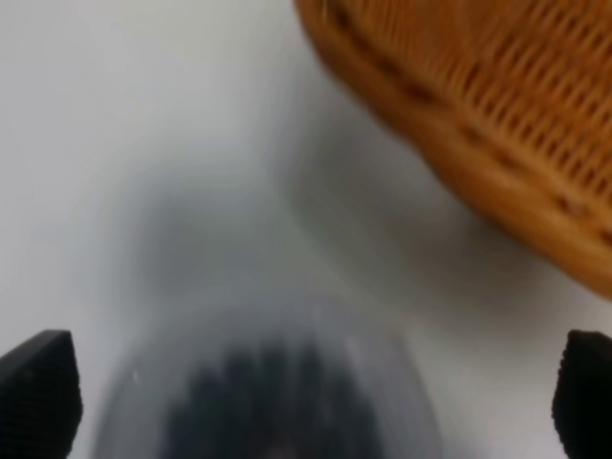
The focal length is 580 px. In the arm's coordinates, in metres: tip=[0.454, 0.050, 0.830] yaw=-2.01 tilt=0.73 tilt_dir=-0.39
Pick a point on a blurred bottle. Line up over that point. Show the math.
Blurred bottle: at (269, 383)
Spot straight below the gripper: (318, 399)
Gap right in the image: about -0.018 m
Gap up in the image: about 0.005 m
Image right, in the arm's axes = (cos(yaw), sin(yaw)) = (cos(-2.01), sin(-2.01)) = (-0.425, -0.905)
Image up, in the arm's axes = (-sin(yaw), cos(yaw)) = (0.905, -0.425)
Move = gap right * image right + gap up * image up = -0.018 * (-0.425, -0.905) + 0.005 * (0.905, -0.425) = (0.012, 0.014) m
Goal = tip + move = (0.454, 0.050) + (0.012, 0.014) = (0.466, 0.064) m
Distance to move = sqrt(0.012^2 + 0.014^2) = 0.018 m
Lined up to begin with (within 0.02 m)? 0.018 < 0.02, so yes
